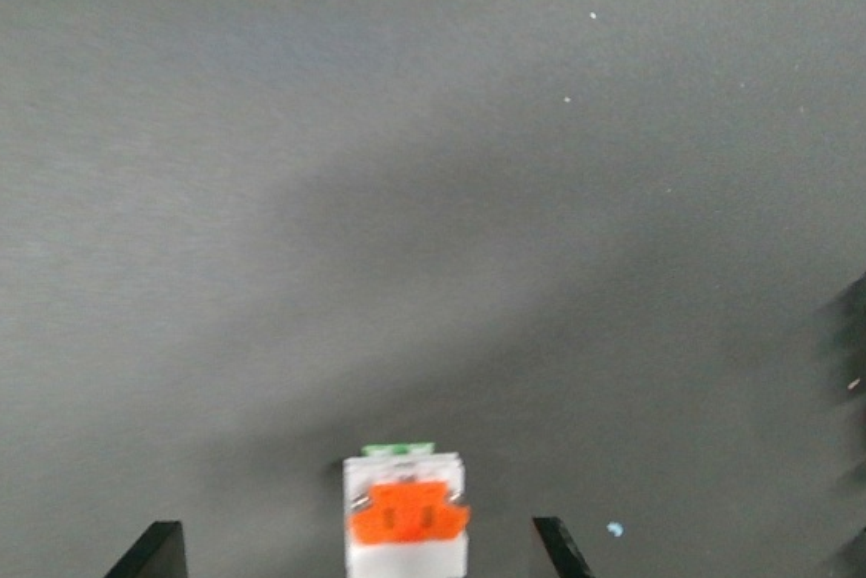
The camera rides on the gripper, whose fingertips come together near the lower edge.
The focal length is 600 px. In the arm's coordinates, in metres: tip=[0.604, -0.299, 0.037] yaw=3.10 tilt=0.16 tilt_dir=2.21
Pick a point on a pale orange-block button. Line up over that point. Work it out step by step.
Pale orange-block button: pixel (406, 534)
Spot straight below the gripper: (358, 530)
Gap right in the picture ≈ 0.015 m
Gap up in the picture ≈ -0.002 m
Picture right, in the arm's axes = (cos(yaw), sin(yaw)) = (cos(3.10), sin(3.10)) = (-0.999, 0.042)
Picture up, in the arm's axes = (-sin(yaw), cos(yaw)) = (-0.042, -0.999)
Move = gap right * picture right + gap up * picture up = 0.015 * (-0.999, 0.042) + (-0.002) * (-0.042, -0.999) = (-0.015, 0.003) m
Target = tip + move = (0.604, -0.299) + (-0.015, 0.003) = (0.589, -0.296) m
Distance to move = sqrt((-0.015)^2 + 0.003^2) = 0.015 m
Lined up before moving (within 0.02 m)? 0.015 < 0.02, so yes
